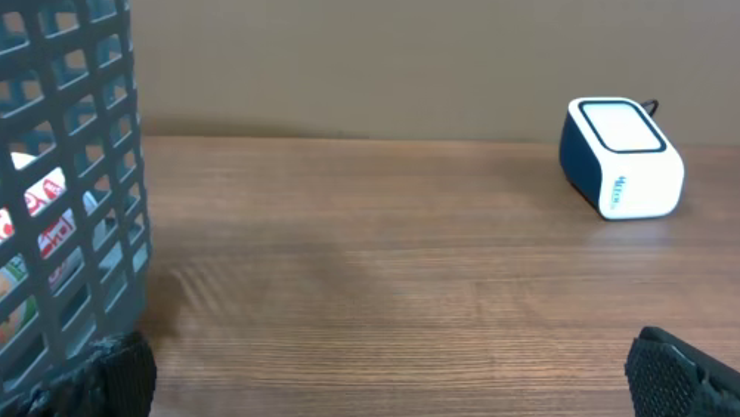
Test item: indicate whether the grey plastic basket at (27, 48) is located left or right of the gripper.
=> Left.
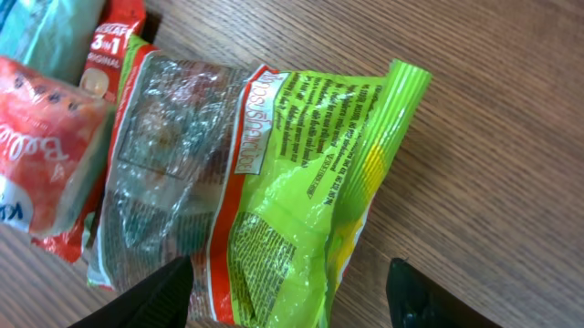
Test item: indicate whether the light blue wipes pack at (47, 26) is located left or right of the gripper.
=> Left.
